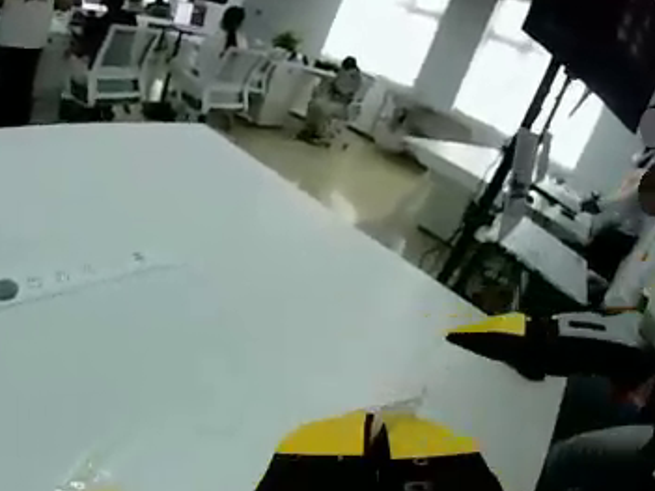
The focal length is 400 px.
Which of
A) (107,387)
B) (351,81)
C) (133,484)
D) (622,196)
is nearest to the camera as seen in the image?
(133,484)

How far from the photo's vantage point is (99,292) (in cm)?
45.0

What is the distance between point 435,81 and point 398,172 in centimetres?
140.0

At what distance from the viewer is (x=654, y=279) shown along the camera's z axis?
3.923ft

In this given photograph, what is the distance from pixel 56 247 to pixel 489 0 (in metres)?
5.255

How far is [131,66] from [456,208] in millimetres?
2585

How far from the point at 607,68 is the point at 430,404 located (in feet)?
2.614

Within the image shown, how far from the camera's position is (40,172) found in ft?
2.001

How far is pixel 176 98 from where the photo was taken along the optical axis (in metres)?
3.052

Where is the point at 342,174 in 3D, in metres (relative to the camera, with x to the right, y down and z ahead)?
(0.137, -0.672, 3.718)

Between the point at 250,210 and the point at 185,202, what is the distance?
0.136 metres

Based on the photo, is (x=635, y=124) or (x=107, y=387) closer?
(x=107, y=387)

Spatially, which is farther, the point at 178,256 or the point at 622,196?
the point at 622,196

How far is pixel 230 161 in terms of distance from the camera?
971 mm

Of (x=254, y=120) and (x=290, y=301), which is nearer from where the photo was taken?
(x=290, y=301)

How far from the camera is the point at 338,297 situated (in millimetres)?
630

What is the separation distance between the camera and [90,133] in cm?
83.5

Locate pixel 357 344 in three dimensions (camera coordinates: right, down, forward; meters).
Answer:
(0.040, 0.140, 0.546)

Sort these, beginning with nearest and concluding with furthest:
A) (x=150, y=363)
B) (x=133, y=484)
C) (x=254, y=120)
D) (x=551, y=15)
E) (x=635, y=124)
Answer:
(x=133, y=484) → (x=150, y=363) → (x=551, y=15) → (x=635, y=124) → (x=254, y=120)

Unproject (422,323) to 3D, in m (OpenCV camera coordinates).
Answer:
(0.156, 0.132, 0.636)

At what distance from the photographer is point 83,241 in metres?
0.514

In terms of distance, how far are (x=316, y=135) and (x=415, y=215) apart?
5.727 ft

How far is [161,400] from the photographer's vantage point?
14.20 inches
